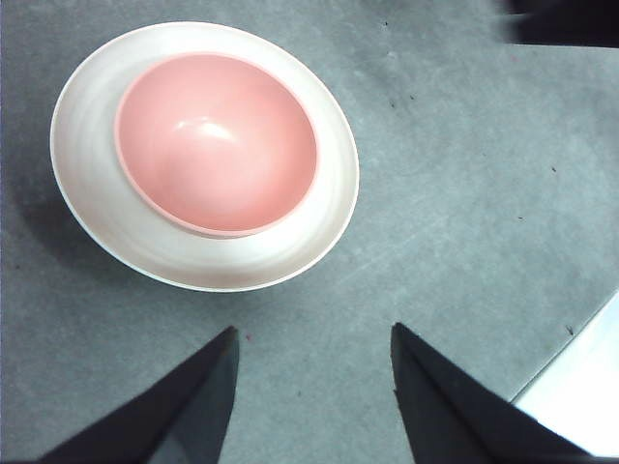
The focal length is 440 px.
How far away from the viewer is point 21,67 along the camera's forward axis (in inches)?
11.54

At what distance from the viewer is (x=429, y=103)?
414mm

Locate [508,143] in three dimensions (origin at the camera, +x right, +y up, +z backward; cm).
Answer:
(18.8, 8.8, -43.5)

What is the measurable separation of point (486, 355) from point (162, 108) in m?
0.299

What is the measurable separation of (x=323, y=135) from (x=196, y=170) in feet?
0.304

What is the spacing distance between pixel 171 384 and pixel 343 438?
0.228m

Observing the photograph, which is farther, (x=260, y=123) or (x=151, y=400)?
(x=260, y=123)

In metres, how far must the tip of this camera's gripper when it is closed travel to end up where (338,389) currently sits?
0.190

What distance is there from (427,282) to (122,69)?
10.29 inches

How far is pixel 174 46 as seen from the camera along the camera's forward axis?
28.5 centimetres

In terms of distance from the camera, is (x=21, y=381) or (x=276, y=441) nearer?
(x=21, y=381)

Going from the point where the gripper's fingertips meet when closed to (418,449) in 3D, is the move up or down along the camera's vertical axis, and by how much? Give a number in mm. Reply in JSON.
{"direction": "down", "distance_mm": 20}

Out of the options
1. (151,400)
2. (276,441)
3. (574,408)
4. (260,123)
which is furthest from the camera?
(574,408)

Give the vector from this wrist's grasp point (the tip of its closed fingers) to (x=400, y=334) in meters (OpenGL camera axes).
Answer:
(0.020, 0.003, 0.011)

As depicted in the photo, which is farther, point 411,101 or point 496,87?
point 496,87

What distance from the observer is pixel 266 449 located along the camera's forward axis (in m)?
0.269

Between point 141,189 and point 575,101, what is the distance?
0.477m

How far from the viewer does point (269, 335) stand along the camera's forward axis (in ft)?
0.960

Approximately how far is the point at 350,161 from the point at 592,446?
0.985ft

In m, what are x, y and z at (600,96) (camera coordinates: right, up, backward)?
(0.333, 0.161, -0.518)

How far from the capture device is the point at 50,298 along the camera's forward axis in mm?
255

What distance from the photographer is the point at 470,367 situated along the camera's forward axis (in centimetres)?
33.8

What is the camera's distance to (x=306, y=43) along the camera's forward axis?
15.13 inches

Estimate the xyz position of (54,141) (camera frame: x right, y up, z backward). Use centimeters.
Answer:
(-13.9, 4.8, -23.5)

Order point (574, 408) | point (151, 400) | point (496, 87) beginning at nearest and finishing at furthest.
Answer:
point (151, 400), point (574, 408), point (496, 87)

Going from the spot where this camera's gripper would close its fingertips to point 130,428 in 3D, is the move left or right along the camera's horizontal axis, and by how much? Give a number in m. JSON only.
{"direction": "left", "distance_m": 0.033}

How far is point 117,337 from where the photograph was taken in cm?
26.0
